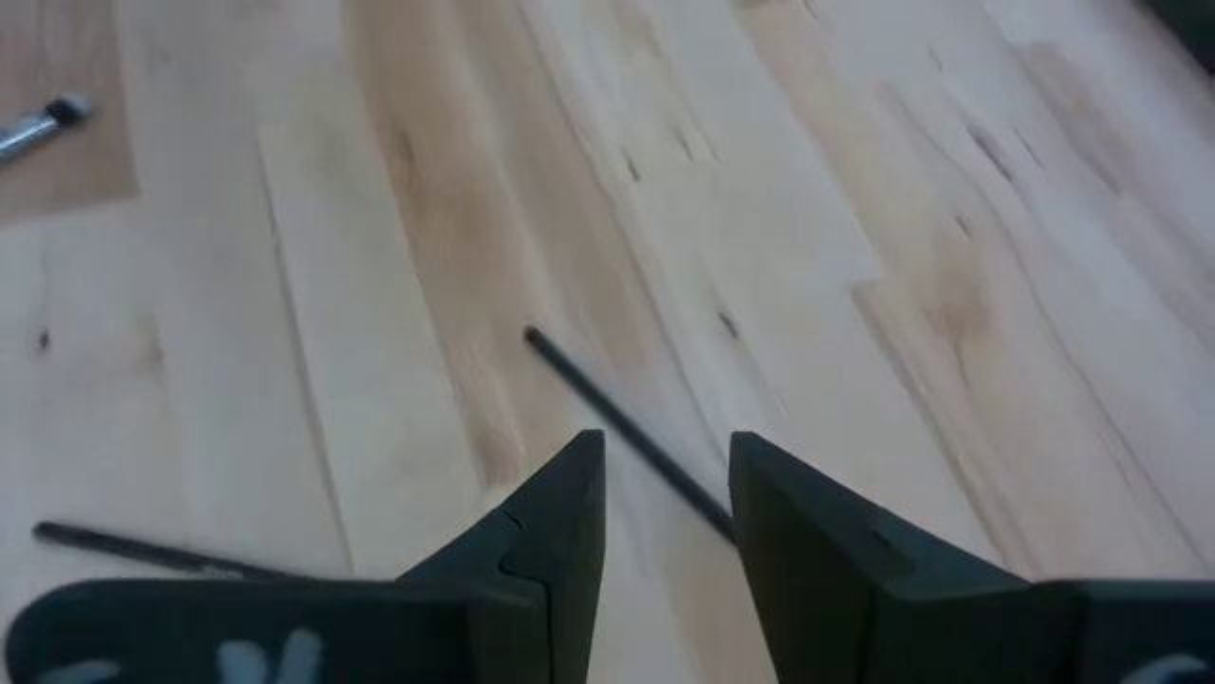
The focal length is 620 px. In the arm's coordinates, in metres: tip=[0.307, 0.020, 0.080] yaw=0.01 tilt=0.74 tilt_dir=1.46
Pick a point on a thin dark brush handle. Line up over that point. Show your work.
Thin dark brush handle: pixel (690, 491)
Where the gripper would land: (609, 513)
Gap right in the image ≈ 0.027 m
Gap up in the image ≈ 0.007 m
Image right, in the arm's axes = (cos(yaw), sin(yaw)) = (cos(0.01), sin(0.01)) = (1.000, 0.010)
Image up, in the arm's axes = (-sin(yaw), cos(yaw)) = (-0.010, 1.000)
Move = gap right × image right + gap up × image up = 0.027 × (1.000, 0.010) + 0.007 × (-0.010, 1.000) = (0.027, 0.007) m
Target = tip + move = (0.307, 0.020) + (0.027, 0.007) = (0.334, 0.027) m
Length of the move = √(0.027² + 0.007²) = 0.028 m
Lined up to begin with (within 0.02 m)? 0.028 ≥ 0.02, so no
